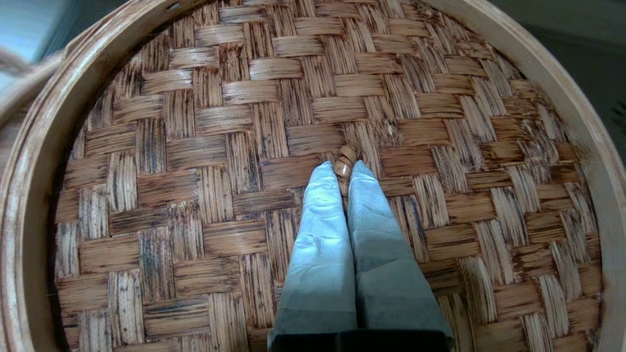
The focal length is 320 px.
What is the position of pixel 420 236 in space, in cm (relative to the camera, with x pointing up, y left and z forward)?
(-2.9, -5.2, 15.8)

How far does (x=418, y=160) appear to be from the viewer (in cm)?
17.3

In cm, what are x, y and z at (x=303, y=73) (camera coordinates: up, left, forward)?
(6.1, 0.8, 18.3)

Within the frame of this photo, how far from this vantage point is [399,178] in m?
0.168

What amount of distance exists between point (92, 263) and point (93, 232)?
0.014m

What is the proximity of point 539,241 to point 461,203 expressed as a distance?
4.3cm

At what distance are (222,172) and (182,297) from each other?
6.2 centimetres

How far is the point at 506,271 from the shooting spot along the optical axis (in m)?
0.158

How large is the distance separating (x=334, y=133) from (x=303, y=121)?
19 millimetres

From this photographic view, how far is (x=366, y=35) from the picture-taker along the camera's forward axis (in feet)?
0.639

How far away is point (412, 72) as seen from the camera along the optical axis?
7.47 inches

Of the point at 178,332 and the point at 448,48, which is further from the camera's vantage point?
the point at 448,48

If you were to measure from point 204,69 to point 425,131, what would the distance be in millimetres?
129

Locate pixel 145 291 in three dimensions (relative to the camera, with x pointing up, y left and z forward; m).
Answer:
(-0.052, 0.079, 0.143)

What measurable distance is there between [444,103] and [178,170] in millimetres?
153

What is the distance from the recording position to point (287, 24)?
0.631ft

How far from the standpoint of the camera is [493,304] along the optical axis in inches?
6.05

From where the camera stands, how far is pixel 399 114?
0.590ft

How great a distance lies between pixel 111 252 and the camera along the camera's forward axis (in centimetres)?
14.6
